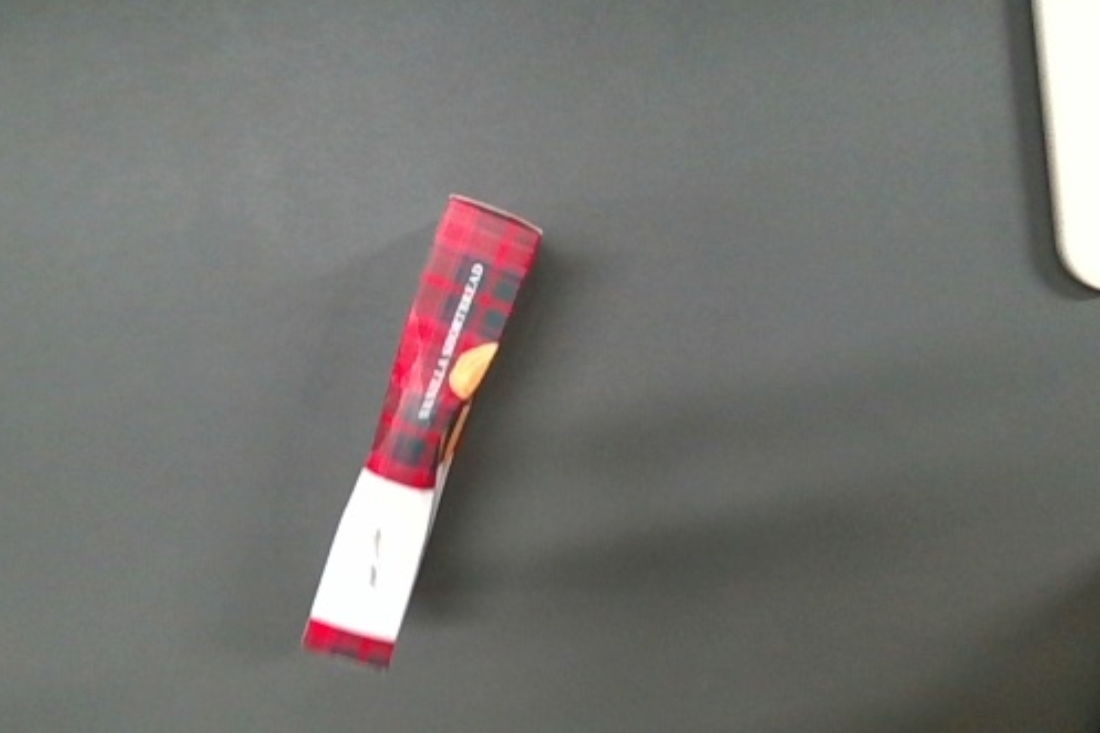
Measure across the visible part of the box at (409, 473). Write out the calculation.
Actual size ≈ 20.3 cm
Endpoints: (349, 655), (497, 210)
Size in pixels = sqrt((497 - 349)^2 + (655 - 210)^2) = 469 px
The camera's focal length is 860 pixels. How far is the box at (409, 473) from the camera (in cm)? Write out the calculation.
Distance from the camera = focal length * actual size / size in pixels = 860 * 20.3 / 469 = 37.2 cm
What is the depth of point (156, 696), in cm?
49.5
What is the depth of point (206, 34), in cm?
41.7
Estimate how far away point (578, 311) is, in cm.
45.6
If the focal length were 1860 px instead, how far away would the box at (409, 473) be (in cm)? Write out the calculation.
Distance from the camera = focal length * actual size / size in pixels = 1860 * 20.3 / 469 = 80.5 cm
